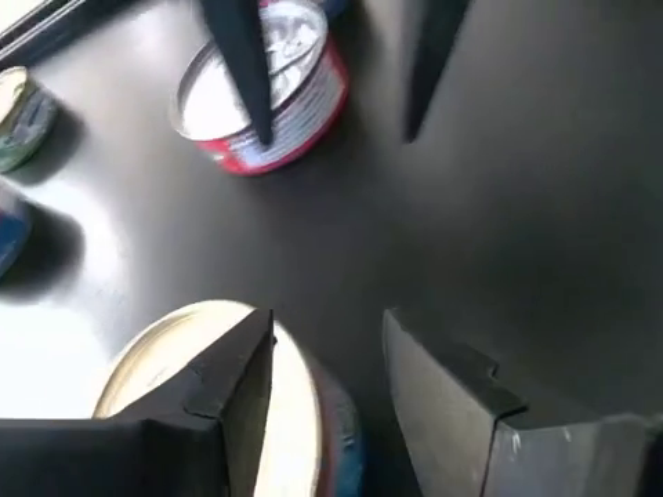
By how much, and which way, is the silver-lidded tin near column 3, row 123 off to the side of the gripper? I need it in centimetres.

Left 23.3 centimetres.

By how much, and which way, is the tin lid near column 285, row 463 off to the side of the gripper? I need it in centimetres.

Left 1.2 centimetres.

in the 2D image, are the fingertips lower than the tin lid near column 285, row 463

No.

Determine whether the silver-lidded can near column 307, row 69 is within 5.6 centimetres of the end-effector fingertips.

No.

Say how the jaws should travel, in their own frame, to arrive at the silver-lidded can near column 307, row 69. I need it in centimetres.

Left 0.4 centimetres; up 6.4 centimetres; forward 11.6 centimetres.

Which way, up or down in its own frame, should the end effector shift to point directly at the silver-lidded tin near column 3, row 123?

Up.

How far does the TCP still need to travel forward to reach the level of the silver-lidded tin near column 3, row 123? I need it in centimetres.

Approximately 25.5 centimetres.

